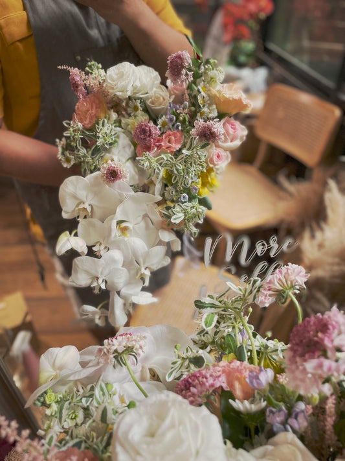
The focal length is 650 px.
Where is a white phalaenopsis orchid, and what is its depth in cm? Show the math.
Location: (88, 198)
Edge pixels: (59, 194), (122, 200)
Apparent size = √((122 - 59)² + (200 - 194)²) = 63 px
Real size ≈ 9.9 cm
Depth = focal length × real size / apparent size = 650 × 9.9 / 63 = 102.1 cm
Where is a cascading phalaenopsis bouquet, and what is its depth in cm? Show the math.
Location: (142, 170)
Edge pixels: (90, 316), (185, 51)
Apparent size = √((185 - 90)² + (316 - 51)²) = 282 px
Real size ≈ 44.3 cm
Depth = focal length × real size / apparent size = 650 × 44.3 / 282 = 102.1 cm
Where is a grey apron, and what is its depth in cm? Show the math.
Location: (58, 98)
Edge pixels: (68, 0), (81, 301)
Apparent size = √((81 - 68)² + (301 - 0)²) = 301 px
Real size ≈ 51.8 cm
Depth = focal length × real size / apparent size = 650 × 51.8 / 301 = 111.9 cm
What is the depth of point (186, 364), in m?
0.90
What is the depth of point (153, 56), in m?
1.13
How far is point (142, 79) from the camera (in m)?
1.04
